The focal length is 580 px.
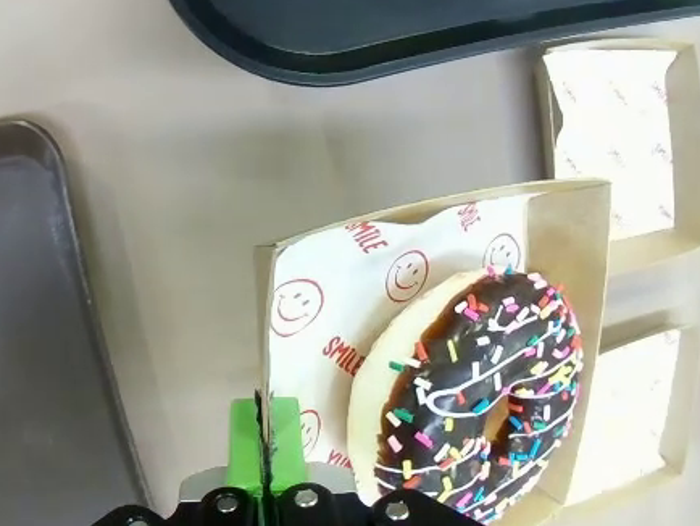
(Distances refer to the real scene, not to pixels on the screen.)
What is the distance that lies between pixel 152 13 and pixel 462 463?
0.935ft

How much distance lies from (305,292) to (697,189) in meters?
0.38

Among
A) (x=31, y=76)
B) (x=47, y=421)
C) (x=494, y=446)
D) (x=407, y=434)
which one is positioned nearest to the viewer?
(x=407, y=434)

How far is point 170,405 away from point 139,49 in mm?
223

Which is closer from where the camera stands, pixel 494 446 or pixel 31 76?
pixel 494 446

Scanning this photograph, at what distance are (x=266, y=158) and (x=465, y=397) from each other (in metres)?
0.21

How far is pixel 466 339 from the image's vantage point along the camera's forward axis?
16.4cm

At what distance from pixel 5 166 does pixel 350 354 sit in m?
0.26

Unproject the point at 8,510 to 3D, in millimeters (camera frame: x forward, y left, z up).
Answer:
(348, 243, -185)

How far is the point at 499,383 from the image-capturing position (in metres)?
0.17

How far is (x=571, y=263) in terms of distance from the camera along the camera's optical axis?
19.9cm

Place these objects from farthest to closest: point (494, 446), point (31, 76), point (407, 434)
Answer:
point (31, 76) > point (494, 446) > point (407, 434)

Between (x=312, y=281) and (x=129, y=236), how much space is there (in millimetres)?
213

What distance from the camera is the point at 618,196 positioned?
386mm

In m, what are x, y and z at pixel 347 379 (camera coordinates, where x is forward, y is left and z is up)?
(0.171, 0.000, -0.035)

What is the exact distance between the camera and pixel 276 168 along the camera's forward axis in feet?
1.11

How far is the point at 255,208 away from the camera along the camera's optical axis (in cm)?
34.0

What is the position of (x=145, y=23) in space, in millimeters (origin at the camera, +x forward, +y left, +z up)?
(303, 115, 139)

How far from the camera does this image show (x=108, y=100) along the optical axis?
0.31 m

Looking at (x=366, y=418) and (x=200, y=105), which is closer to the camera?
(x=366, y=418)

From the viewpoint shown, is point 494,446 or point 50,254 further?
point 50,254

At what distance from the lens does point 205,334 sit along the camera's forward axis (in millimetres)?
351

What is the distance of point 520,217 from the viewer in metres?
0.19
